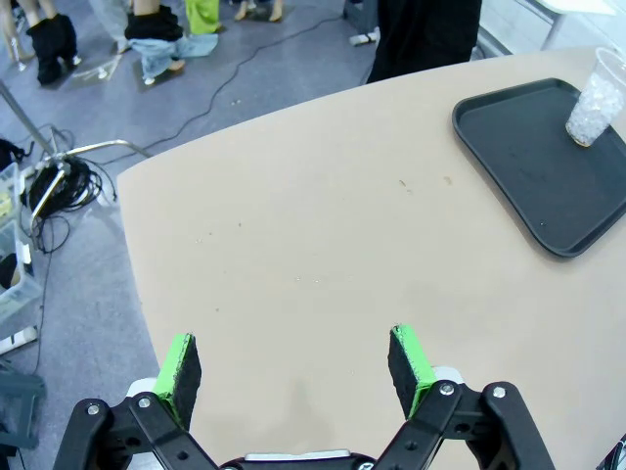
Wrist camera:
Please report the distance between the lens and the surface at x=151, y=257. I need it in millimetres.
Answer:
356 mm.
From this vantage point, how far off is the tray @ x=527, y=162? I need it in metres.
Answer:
0.405 m.
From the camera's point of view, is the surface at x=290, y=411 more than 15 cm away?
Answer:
Yep.
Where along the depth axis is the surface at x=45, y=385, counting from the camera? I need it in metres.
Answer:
1.065 m.
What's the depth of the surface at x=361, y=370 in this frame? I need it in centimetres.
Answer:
30.8 cm.
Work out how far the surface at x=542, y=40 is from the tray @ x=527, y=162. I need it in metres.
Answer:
1.815 m.
